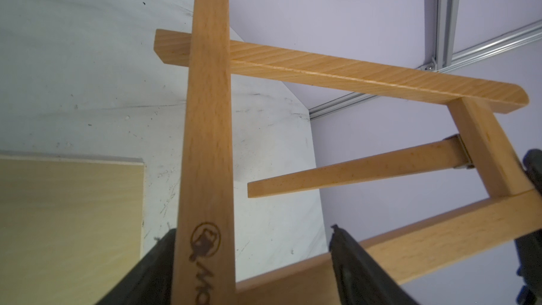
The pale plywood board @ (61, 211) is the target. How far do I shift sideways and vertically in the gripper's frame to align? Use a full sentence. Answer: The gripper should go 153 millimeters to the left and 36 millimeters down.
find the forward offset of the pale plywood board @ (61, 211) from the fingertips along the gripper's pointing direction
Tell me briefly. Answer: Approx. 47 millimeters.
